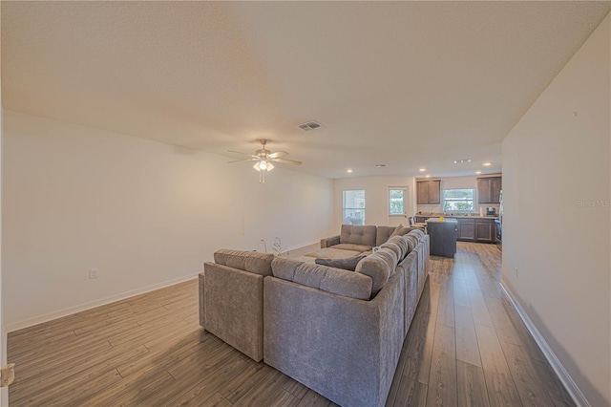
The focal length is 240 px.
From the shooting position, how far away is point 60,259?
2.96 m

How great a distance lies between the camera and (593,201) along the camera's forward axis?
1.59m

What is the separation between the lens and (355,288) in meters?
1.71

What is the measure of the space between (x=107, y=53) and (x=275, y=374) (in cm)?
277

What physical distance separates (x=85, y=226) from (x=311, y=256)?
3268 millimetres

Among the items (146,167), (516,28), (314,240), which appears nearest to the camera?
(516,28)

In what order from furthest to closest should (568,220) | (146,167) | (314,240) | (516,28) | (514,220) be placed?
1. (314,240)
2. (146,167)
3. (514,220)
4. (568,220)
5. (516,28)

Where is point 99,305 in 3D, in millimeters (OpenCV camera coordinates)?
(-2736, 1352, 3203)

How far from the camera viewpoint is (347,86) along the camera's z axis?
2145 mm

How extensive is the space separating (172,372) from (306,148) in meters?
3.49

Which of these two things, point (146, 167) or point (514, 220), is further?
point (146, 167)

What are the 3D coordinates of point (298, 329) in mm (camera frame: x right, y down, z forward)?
(-56, 978, 1877)

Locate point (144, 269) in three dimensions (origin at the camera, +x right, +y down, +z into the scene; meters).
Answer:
(-2.46, 1.01, 3.68)

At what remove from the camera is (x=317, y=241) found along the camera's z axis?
26.2 ft

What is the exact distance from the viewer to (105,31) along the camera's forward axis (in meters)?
1.54

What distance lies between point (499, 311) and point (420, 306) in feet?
2.95

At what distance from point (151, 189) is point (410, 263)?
3815 mm

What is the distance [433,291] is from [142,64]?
4.35m

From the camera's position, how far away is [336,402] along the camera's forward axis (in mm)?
1706

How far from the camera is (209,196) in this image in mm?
4629

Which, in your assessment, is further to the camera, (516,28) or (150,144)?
(150,144)

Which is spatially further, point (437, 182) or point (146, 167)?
point (437, 182)

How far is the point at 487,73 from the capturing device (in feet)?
6.40
